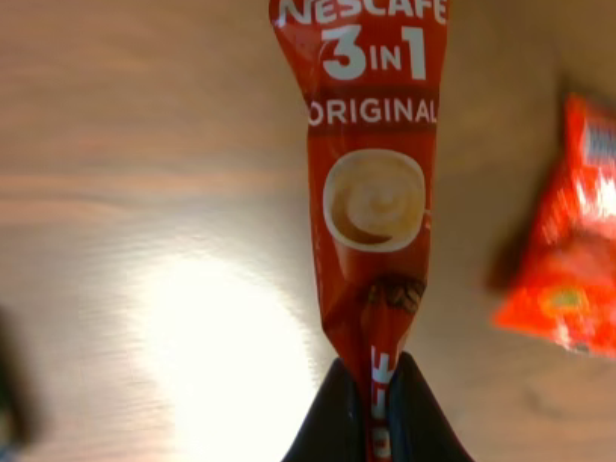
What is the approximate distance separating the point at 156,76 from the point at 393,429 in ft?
0.856

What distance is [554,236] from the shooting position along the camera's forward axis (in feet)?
1.015

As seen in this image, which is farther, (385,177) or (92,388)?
(92,388)

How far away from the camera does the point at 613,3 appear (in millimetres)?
279

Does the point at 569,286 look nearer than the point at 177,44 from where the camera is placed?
No

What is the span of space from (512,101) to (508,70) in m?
0.020

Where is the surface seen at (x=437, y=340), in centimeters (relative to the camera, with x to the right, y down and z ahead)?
(9.3, 7.8, 34.5)

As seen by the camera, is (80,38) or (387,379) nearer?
(387,379)

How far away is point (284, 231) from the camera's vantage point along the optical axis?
314mm

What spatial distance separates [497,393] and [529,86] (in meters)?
0.226

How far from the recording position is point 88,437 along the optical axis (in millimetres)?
352

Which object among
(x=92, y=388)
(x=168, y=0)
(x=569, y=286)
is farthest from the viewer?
(x=92, y=388)

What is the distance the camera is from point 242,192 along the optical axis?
12.02 inches

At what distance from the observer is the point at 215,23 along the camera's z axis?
275 millimetres

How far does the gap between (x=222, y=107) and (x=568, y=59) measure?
216 millimetres

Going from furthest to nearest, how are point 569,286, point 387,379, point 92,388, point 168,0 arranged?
point 92,388
point 569,286
point 168,0
point 387,379

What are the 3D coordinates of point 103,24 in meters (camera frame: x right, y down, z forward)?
(-0.109, -0.111, 0.274)

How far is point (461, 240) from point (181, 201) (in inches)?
7.13

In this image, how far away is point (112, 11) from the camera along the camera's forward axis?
0.272 m

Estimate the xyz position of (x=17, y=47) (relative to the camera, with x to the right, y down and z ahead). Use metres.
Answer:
(-0.154, -0.098, 0.276)

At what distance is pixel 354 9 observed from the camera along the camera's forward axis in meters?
0.083

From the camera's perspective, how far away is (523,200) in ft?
1.036

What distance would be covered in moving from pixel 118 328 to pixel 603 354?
1.090 ft
